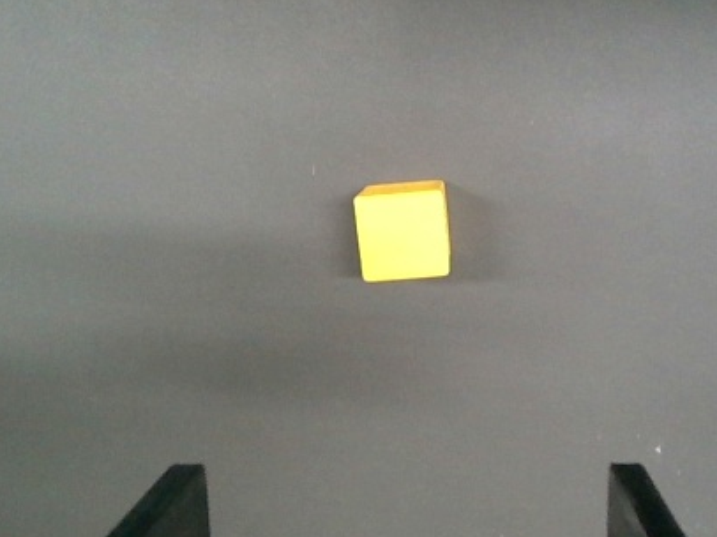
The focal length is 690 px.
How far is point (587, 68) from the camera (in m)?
0.416
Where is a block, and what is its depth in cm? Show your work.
Position in the image: (401, 216)
Opposite edges: (399, 184), (406, 277)
Span in the image = sqrt((406 - 399)**2 + (277 - 184)**2) = 93 px
Actual span ~ 5.4 cm
Depth = focal length * actual span / span in the image = 690 * 5.4 / 93 = 40.1 cm
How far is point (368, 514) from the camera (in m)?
0.482
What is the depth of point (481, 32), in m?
0.414
